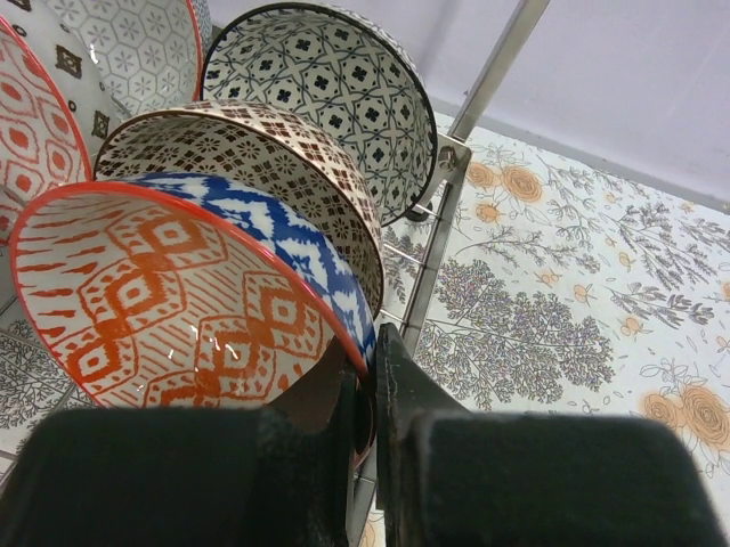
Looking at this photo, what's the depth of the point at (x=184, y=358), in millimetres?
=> 167 millimetres.
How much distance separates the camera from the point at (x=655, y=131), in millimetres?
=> 407 millimetres.
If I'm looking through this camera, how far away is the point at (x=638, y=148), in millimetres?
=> 424 millimetres.
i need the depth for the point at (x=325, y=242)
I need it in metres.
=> 0.122 metres.
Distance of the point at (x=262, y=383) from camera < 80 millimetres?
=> No.
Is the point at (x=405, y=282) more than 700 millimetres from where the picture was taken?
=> No.
